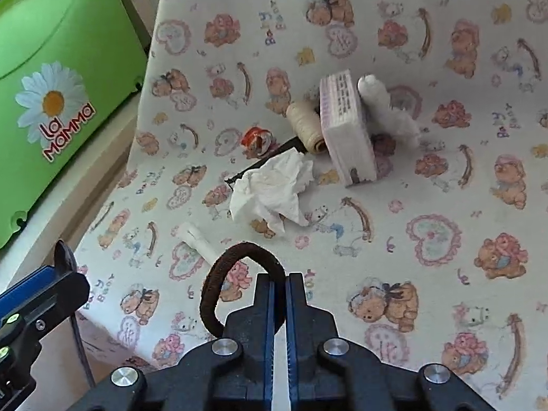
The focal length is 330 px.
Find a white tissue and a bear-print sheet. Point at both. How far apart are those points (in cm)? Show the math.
White tissue: pixel (268, 191), depth ≈ 22.0 cm
Bear-print sheet: pixel (526, 251), depth ≈ 14.1 cm
Difference in the image plane ≈ 15.0 cm
Depth difference = 22.0 − 14.1 = 7.9 cm
Distance = √(difference in the image plane² + depth difference²) = √(15.0² + 7.9²) = 17.0 cm
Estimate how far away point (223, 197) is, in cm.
25.9
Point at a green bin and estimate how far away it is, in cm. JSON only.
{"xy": [33, 62], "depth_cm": 29.2}
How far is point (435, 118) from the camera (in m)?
0.237
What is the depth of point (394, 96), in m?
0.247
